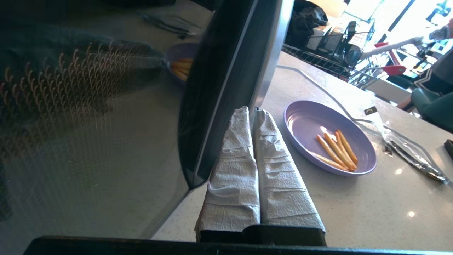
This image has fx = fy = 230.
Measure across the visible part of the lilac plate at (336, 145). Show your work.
True span ≈ 19.2 cm
Edge pixels: (283, 112), (374, 168)
Span in the image = √((374 − 283)² + (168 − 112)²) = 107 px
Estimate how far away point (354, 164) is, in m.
0.423
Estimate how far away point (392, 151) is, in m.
0.518
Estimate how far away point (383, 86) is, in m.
2.191
